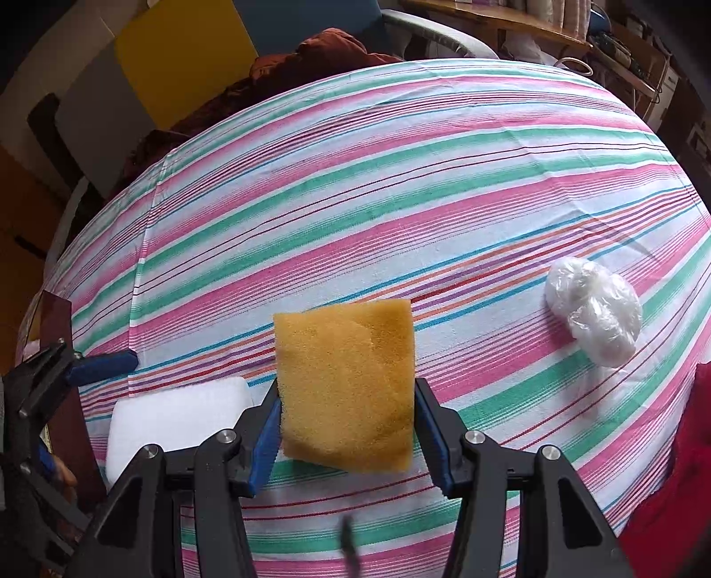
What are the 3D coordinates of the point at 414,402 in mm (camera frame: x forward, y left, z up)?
(96, -25, -34)

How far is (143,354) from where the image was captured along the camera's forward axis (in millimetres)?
170

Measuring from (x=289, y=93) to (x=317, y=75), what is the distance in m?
0.06

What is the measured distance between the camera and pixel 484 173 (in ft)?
0.54

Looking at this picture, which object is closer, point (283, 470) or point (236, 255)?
point (283, 470)

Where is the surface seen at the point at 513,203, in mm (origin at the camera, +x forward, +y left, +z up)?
(152, -111, 73)

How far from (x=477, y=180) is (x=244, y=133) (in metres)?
0.24

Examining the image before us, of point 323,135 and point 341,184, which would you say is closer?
point 341,184

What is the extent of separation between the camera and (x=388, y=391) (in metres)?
0.10

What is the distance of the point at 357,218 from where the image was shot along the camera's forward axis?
16.9 cm

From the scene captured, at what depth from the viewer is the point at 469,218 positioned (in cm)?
15.5

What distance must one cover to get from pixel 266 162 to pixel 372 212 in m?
0.12

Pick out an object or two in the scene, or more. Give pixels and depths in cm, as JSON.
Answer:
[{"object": "yellow sponge", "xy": [347, 383], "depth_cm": 9.7}]

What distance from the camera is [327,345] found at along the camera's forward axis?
101 millimetres

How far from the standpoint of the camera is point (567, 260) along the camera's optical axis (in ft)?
0.38

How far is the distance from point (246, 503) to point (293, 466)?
0.140 feet

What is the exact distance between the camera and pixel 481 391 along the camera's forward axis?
12.1 cm

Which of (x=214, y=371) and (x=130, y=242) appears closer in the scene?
(x=214, y=371)
